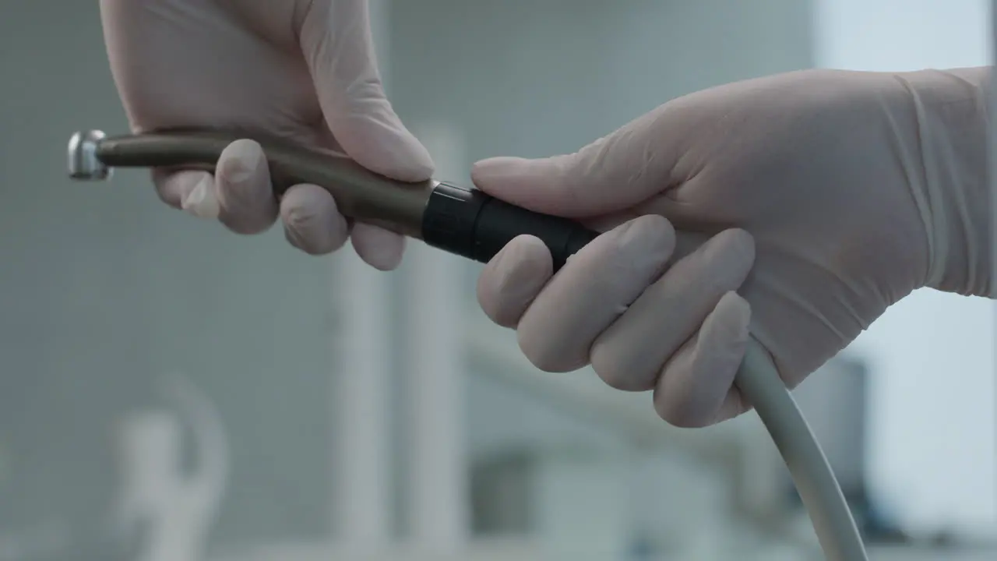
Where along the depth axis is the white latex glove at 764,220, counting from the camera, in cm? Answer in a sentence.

The camera is 32.1 centimeters from the white latex glove at 764,220.

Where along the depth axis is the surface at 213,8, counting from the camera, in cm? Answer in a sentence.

The camera is 36.6 centimeters from the surface at 213,8.

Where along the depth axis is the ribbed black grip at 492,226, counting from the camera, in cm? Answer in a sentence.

The camera is 31.2 centimeters from the ribbed black grip at 492,226.

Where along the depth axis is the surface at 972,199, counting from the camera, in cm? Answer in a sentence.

The camera is 33.3 centimeters from the surface at 972,199.

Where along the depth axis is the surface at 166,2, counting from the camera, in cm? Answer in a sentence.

The camera is 35.7 centimeters from the surface at 166,2.

